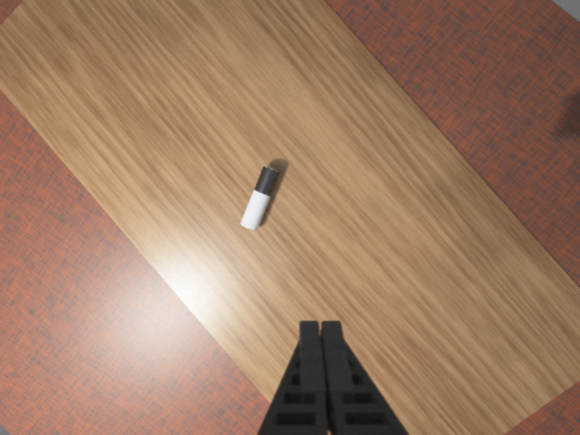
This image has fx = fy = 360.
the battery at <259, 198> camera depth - 28cm.
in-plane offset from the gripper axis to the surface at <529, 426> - Right: 18cm and down: 17cm.
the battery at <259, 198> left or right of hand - Left.
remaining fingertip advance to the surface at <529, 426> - 9cm.
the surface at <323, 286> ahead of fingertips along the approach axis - 14cm.
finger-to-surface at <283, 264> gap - 17cm.
